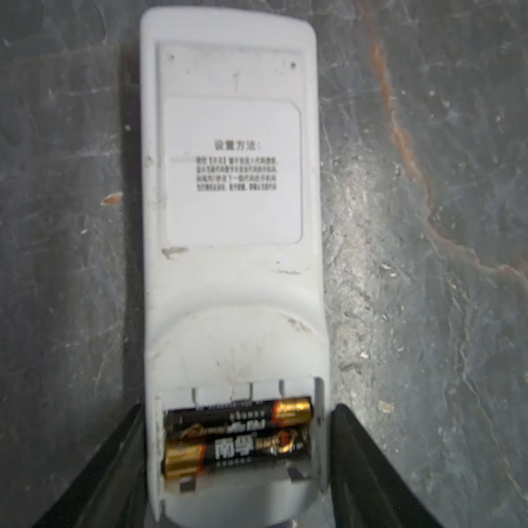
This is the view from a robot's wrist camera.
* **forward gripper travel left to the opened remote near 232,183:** 1 inch
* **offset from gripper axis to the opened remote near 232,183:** 0.1 cm left; 6.6 cm up
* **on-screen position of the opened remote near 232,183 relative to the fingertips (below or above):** above
